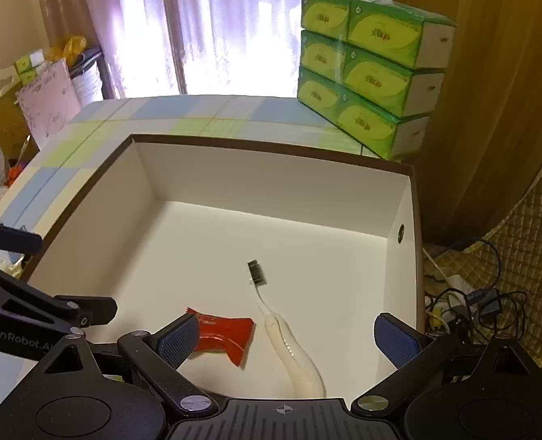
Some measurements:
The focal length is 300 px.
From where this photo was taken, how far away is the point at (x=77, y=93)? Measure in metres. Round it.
Around 1.23 m
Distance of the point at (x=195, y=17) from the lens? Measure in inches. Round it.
Around 48 in
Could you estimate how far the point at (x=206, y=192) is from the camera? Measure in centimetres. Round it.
Around 39 cm
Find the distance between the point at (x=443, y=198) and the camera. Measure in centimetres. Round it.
Around 73 cm
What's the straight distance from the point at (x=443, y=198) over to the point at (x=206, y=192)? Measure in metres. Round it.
Around 0.65 m
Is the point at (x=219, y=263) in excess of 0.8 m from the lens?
No
